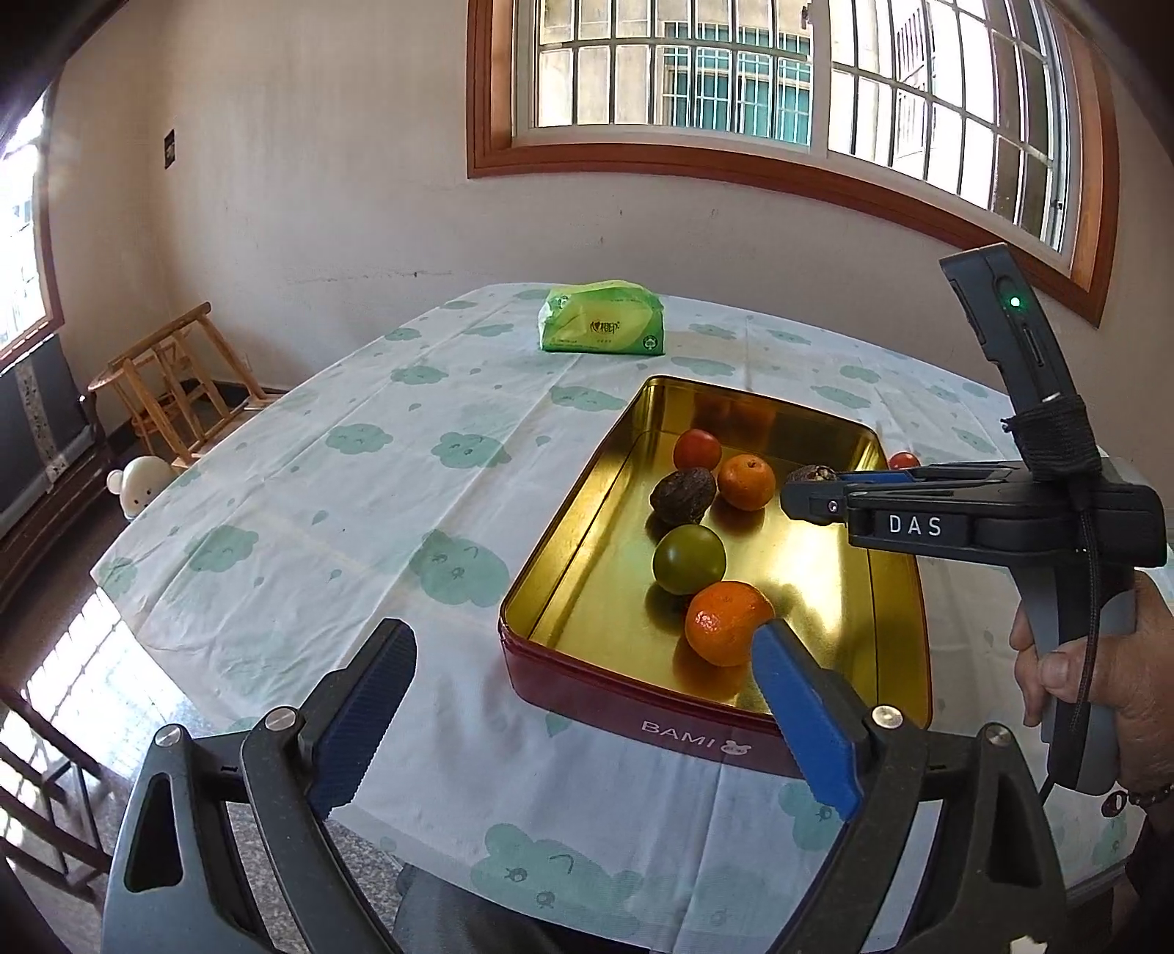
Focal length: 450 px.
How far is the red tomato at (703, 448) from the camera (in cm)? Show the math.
Actual size ≈ 3.2 cm
Edge pixels: (674, 448), (721, 449)
Size in pixels = √((721 − 674)² + (449 − 448)²) = 47 px
Distance from the camera = focal length × actual size ÷ size in pixels = 450 × 3.2 ÷ 47 = 30.6 cm
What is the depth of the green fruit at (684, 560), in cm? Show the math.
Actual size ≈ 3.7 cm
Edge pixels: (654, 576), (721, 542)
Size in pixels = √((721 − 654)² + (576 − 542)²) = 75 px
Distance from the camera = focal length × actual size ÷ size in pixels = 450 × 3.7 ÷ 75 = 22.2 cm
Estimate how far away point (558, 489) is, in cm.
29.4
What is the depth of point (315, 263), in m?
1.11
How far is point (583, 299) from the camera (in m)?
0.45
